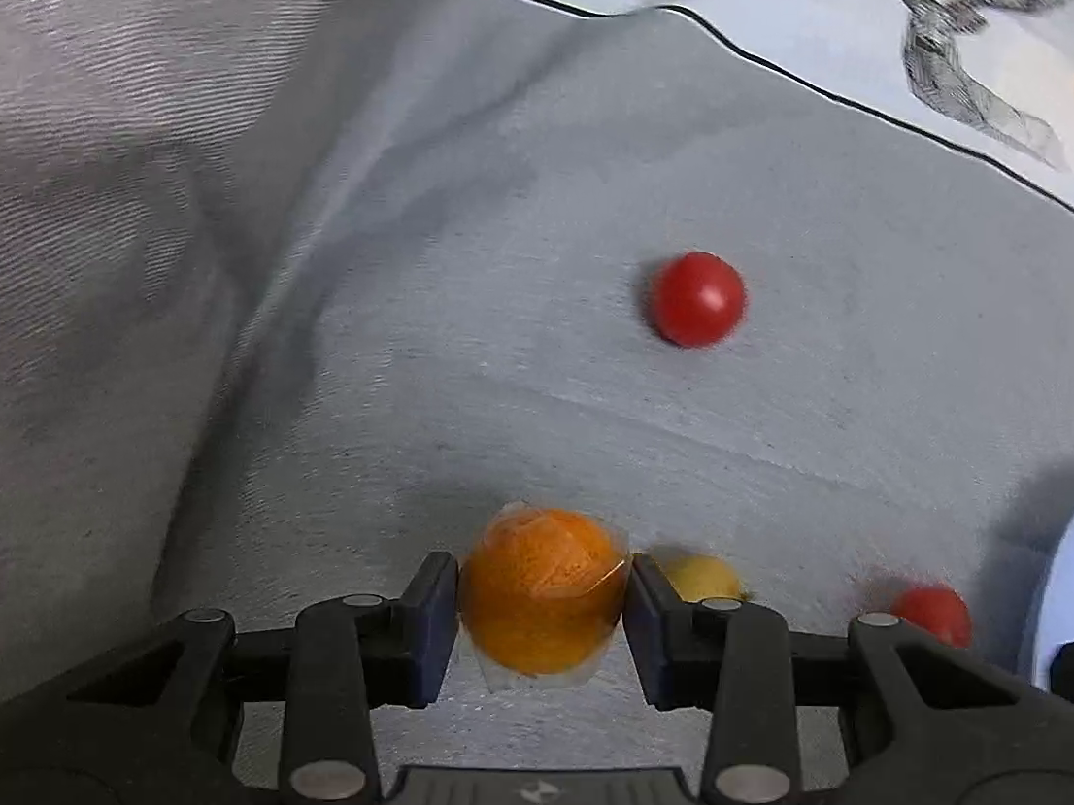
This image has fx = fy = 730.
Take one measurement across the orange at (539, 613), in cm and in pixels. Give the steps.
Actual size ~ 3.6 cm
Endpoints: (533, 675), (551, 507)
Size in pixels = sqrt((551 - 533)**2 + (675 - 507)**2) = 169 px
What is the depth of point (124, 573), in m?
0.147
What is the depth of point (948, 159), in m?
0.325
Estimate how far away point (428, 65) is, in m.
0.292
